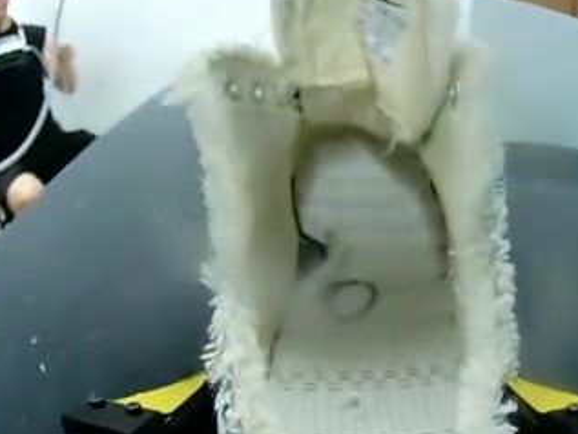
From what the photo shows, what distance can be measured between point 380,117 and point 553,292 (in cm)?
12.0

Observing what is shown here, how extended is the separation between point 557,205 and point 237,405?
25.0 cm

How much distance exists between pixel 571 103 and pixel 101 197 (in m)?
0.428

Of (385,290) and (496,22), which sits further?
(496,22)

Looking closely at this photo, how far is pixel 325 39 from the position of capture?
0.158 meters

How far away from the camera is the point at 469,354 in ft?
0.253

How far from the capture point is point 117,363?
130 mm

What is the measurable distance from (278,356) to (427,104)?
106 mm

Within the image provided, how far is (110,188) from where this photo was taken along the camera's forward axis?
0.265 meters

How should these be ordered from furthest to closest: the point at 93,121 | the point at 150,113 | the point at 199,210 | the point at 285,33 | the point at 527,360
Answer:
the point at 93,121 → the point at 150,113 → the point at 199,210 → the point at 285,33 → the point at 527,360

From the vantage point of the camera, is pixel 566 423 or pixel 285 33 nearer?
pixel 566 423

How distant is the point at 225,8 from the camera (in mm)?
1354

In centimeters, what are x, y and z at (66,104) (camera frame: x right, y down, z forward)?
(-105.8, -53.0, 154.5)

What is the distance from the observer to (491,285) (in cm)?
8.1

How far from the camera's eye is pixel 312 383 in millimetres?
111

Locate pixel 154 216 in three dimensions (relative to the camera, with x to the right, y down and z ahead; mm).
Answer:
(-82, -2, 225)

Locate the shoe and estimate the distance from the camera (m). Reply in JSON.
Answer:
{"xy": [358, 252], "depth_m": 0.171}

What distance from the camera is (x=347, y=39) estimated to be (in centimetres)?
15.9
